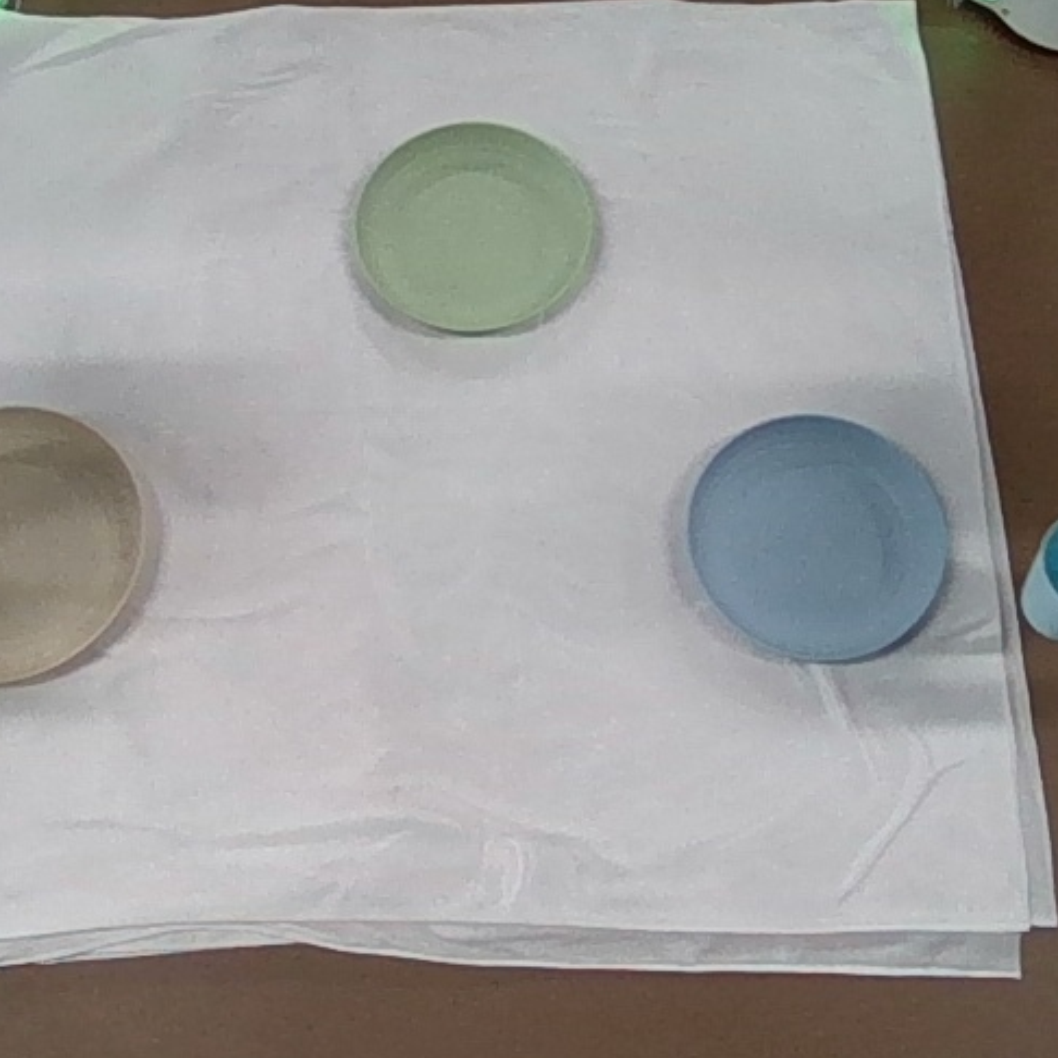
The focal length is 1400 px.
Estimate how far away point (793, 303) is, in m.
1.19
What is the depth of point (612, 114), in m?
1.25
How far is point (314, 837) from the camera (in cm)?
102.9
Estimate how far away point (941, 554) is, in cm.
109.5
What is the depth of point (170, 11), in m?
1.29
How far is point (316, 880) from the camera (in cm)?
101.5
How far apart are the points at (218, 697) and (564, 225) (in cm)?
49.2
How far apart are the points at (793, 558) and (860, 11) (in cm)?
53.2
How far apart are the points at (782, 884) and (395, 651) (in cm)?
33.5
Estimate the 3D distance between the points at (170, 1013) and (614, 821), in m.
0.35
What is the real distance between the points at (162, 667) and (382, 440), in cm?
25.0
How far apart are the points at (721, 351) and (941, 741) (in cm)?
35.6
